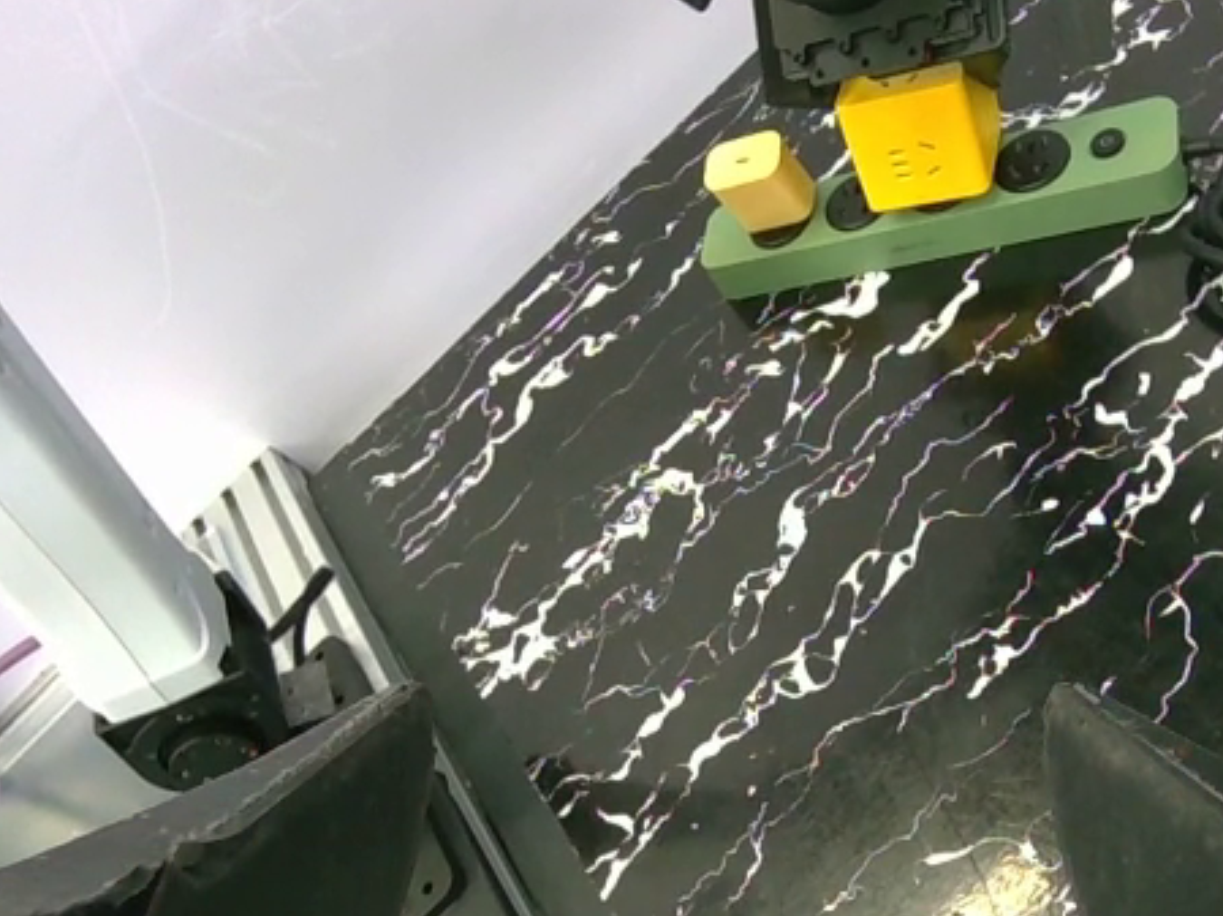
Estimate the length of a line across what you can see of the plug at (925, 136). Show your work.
Actual size: about 7.0 cm
Endpoints: (849, 149), (1000, 125)
Apparent size = sqrt((1000 - 849)^2 + (149 - 125)^2) = 153 px
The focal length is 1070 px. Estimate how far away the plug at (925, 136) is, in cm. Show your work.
Distance from the camera = focal length * actual size / apparent size = 1070 * 7.0 / 153 = 49.0 cm
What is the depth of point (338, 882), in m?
0.116
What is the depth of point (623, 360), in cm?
62.4
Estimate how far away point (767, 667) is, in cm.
48.1
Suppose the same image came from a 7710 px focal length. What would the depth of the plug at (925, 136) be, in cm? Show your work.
Distance from the camera = focal length * actual size / apparent size = 7710 * 7.0 / 153 = 352.7 cm
